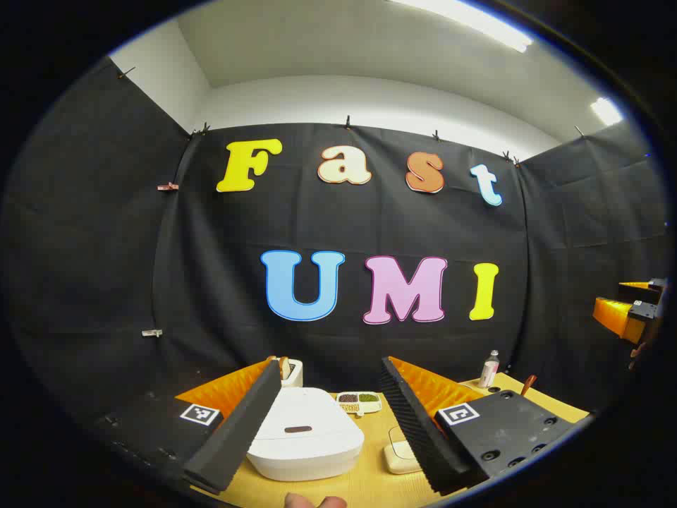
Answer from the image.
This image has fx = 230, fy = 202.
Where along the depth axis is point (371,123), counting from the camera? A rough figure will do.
1.00 metres
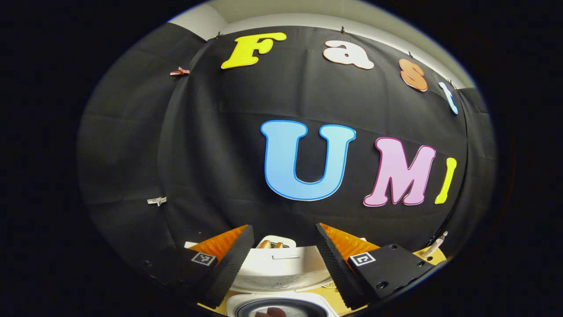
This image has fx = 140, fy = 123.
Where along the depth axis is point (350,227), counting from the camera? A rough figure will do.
0.45 metres
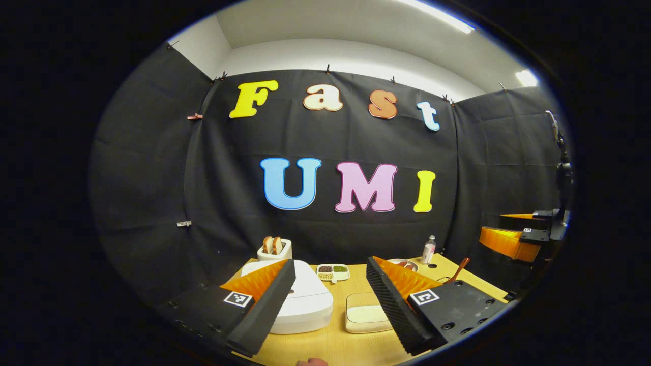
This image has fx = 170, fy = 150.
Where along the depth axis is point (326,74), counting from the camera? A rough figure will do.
0.83 metres
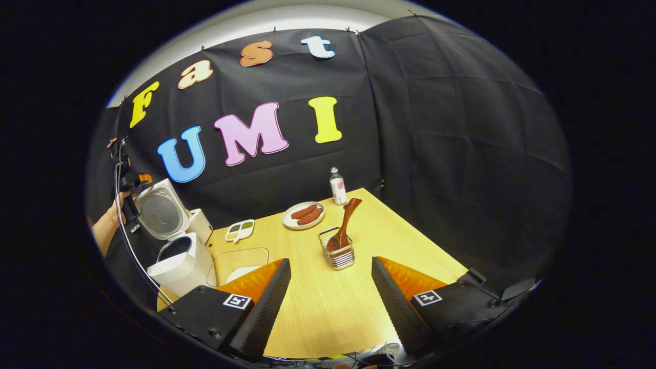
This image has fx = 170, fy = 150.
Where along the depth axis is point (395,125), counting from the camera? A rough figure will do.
0.87 metres
